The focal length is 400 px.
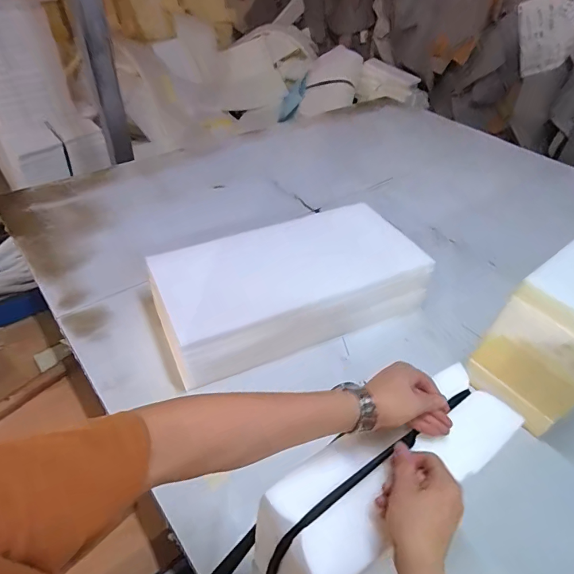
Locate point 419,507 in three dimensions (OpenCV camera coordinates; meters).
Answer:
(0.135, 0.223, 0.407)

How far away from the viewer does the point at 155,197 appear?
152.9cm

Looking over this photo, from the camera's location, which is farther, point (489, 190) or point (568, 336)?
point (489, 190)

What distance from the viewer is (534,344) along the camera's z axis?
0.812 metres

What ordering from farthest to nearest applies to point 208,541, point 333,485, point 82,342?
1. point 82,342
2. point 208,541
3. point 333,485

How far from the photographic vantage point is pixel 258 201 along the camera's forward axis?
1609 mm

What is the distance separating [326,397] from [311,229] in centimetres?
75.5

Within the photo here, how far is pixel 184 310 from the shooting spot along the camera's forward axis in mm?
1062

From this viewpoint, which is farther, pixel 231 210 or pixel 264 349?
pixel 231 210

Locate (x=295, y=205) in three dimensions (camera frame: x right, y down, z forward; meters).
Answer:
(0.034, -0.330, 1.628)

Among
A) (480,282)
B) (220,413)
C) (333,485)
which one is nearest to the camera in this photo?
(220,413)

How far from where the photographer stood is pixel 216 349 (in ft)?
2.940

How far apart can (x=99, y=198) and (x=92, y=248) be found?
11.48 inches

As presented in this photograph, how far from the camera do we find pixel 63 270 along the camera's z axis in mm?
1223

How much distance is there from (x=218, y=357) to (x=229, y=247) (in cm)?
33.3

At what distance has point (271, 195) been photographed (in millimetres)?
1627

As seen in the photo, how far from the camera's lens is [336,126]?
1.870m

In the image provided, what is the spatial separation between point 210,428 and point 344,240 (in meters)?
0.843

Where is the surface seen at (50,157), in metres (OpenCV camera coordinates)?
(-1.350, -0.738, 2.286)

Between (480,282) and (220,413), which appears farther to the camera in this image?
(480,282)

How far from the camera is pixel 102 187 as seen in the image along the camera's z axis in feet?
4.890

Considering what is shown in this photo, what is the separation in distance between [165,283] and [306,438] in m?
0.705

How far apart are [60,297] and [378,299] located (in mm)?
885
